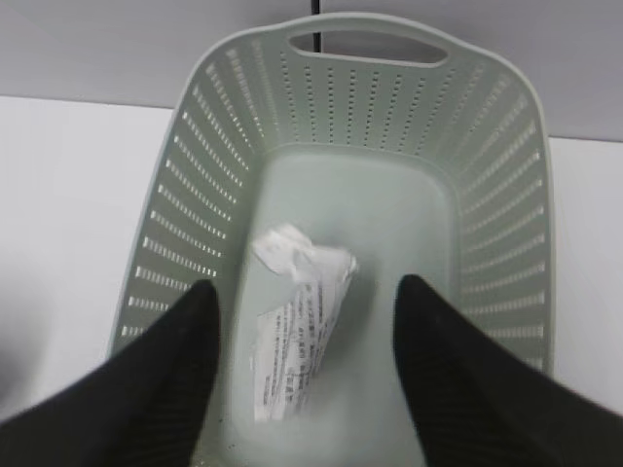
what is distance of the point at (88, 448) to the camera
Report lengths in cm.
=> 5.8 centimetres
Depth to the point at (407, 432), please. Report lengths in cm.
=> 23.4 centimetres
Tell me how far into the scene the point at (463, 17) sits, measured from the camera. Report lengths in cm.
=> 19.7 centimetres
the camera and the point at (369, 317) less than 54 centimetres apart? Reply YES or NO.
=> YES
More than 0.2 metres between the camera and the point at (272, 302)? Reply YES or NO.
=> YES
